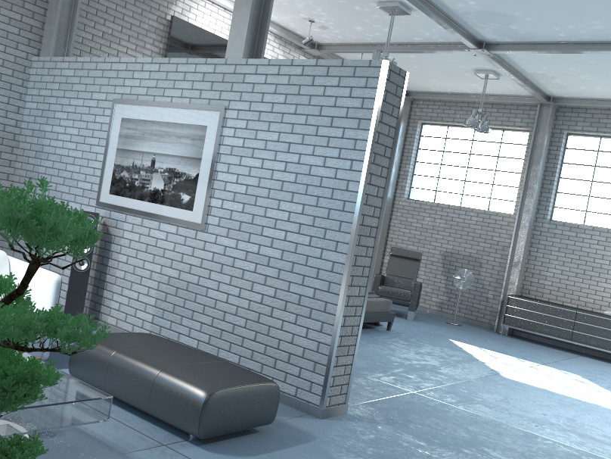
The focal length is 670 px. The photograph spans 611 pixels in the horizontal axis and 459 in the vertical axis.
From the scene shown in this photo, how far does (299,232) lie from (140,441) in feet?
6.18

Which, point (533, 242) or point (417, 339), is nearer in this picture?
point (417, 339)

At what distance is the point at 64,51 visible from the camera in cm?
741

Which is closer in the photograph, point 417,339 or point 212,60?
point 212,60

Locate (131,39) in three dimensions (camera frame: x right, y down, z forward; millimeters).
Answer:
(-2089, -2282, 8260)

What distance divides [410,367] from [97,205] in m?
3.50

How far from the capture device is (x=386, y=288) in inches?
423

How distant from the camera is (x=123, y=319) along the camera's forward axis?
6.04 m

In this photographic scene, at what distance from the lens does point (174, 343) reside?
182 inches

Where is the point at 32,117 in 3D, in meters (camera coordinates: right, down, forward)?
(-2.88, -1.18, 7.27)

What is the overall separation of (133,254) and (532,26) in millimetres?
5229

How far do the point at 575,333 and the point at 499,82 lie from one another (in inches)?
162

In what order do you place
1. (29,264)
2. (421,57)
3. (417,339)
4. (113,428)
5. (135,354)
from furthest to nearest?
1. (421,57)
2. (417,339)
3. (135,354)
4. (113,428)
5. (29,264)

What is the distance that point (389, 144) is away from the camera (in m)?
4.75

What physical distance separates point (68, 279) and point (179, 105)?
2122 millimetres

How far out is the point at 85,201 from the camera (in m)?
6.55

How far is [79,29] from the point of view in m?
7.73

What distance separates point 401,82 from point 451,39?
4.61 meters

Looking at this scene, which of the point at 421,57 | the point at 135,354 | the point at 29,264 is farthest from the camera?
the point at 421,57

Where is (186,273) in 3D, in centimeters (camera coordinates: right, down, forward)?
(-98, 37, 559)

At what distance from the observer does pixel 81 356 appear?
4361 millimetres

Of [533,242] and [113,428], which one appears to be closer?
[113,428]

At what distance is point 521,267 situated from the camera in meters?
11.0
